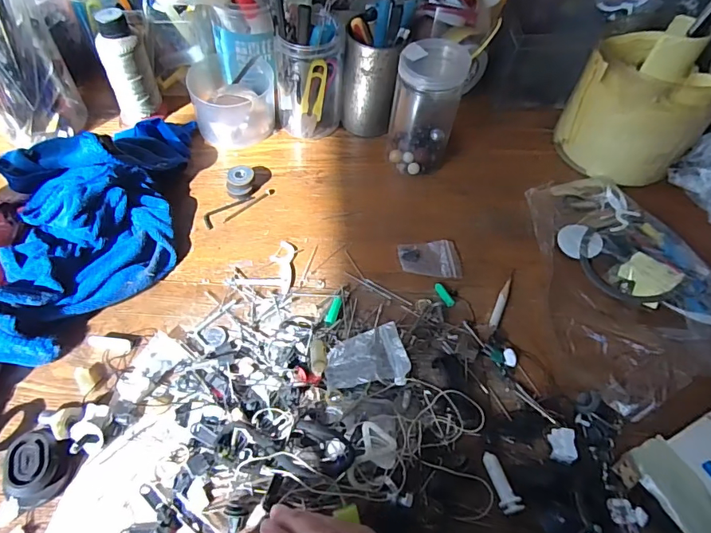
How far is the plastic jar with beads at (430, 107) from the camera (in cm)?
47.5
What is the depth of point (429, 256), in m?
0.437
